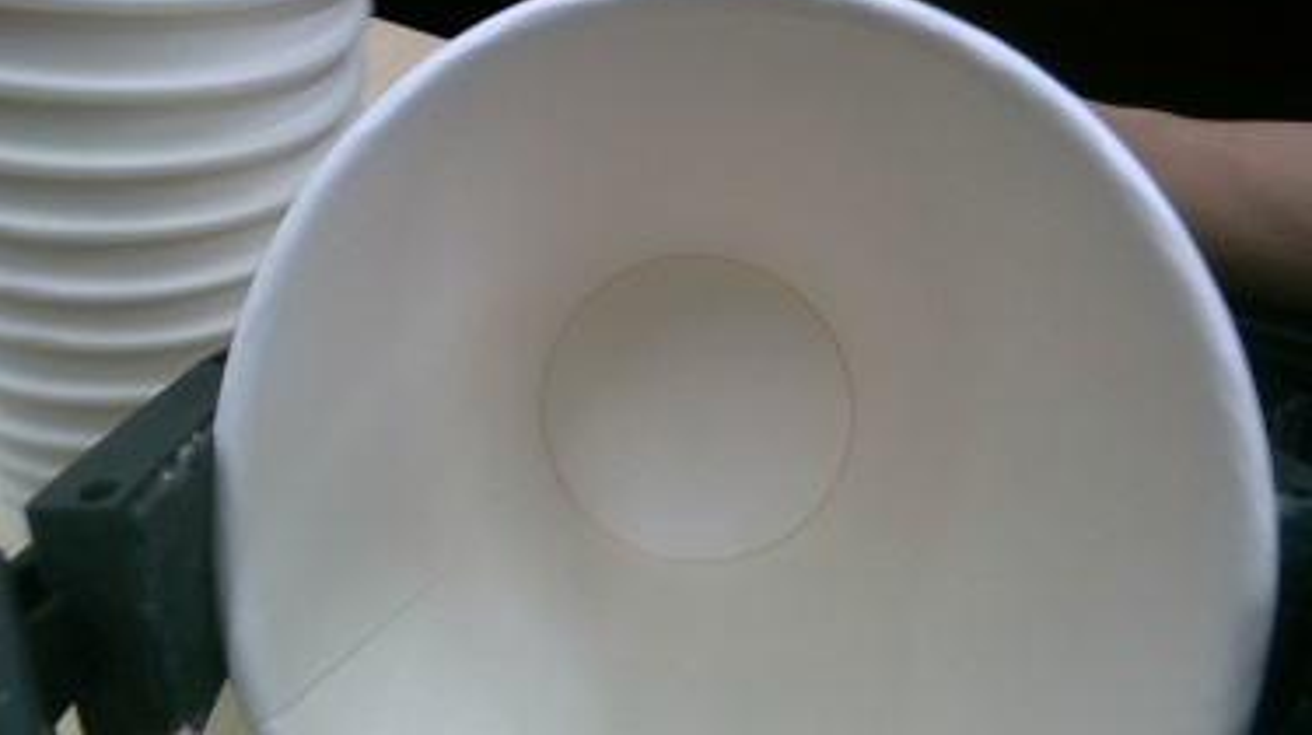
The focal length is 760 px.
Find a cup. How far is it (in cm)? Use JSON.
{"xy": [694, 404], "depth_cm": 11.4}
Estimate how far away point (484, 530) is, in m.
0.10
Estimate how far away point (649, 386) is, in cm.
11.5
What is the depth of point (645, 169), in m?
0.09
